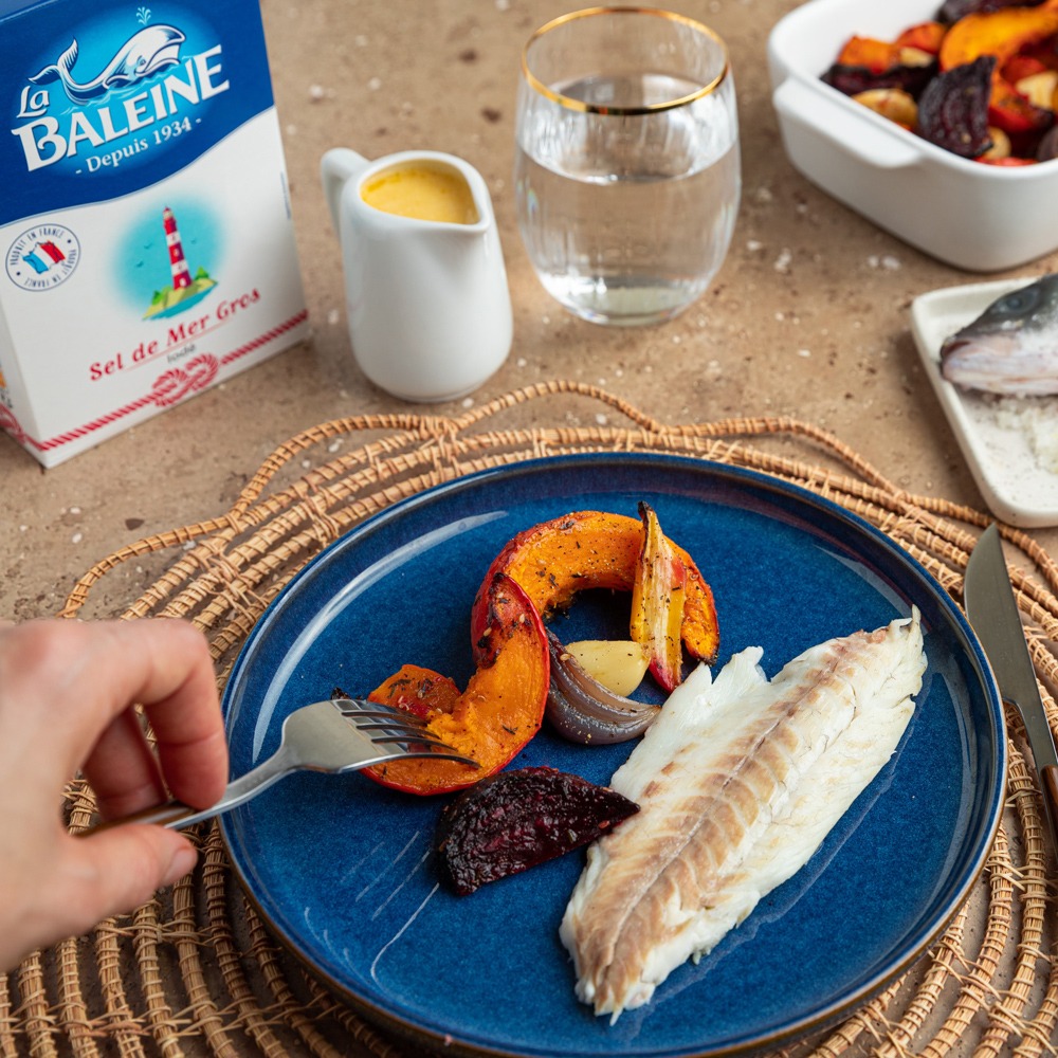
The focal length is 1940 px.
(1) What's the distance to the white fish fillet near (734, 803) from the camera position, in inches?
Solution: 22.5
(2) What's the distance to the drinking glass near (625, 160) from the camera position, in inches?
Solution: 29.8
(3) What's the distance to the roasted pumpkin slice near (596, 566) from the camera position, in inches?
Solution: 25.3
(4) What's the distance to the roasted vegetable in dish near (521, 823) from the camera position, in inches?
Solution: 22.5
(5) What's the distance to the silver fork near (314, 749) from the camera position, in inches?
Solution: 22.4
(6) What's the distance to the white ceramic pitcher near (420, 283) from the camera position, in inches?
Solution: 28.9
